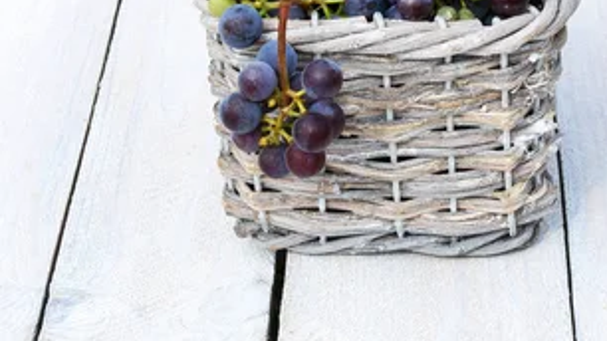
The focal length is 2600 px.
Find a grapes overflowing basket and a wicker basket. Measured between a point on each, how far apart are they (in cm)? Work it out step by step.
Grapes overflowing basket: pixel (387, 14), depth: about 102.3 cm
Wicker basket: pixel (411, 121), depth: about 102.7 cm
Offset across the image: about 4.4 cm
Depth offset = 102.7 - 102.3 = 0.4 cm
Distance = sqrt(offset across the image^2 + depth offset^2) = sqrt(4.4^2 + 0.4^2) = 4.4 cm
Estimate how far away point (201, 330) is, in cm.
103.9
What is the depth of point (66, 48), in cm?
121.5
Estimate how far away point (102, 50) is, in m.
1.213
